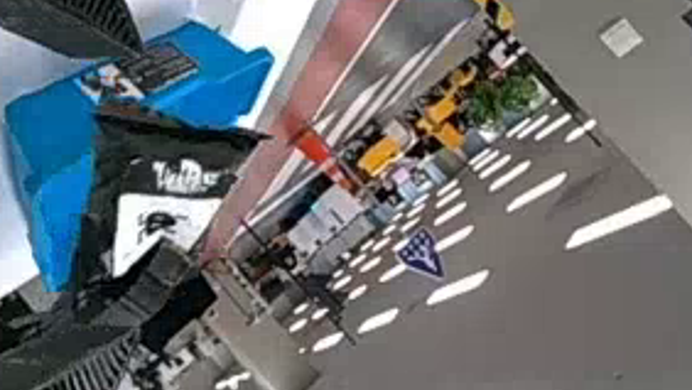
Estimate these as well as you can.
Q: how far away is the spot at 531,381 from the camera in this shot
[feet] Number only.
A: 11.8
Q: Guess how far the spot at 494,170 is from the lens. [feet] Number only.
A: 32.0
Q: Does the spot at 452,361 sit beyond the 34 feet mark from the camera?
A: No
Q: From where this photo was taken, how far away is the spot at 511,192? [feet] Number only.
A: 26.2
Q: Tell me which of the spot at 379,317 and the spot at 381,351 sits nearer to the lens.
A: spot at 381,351
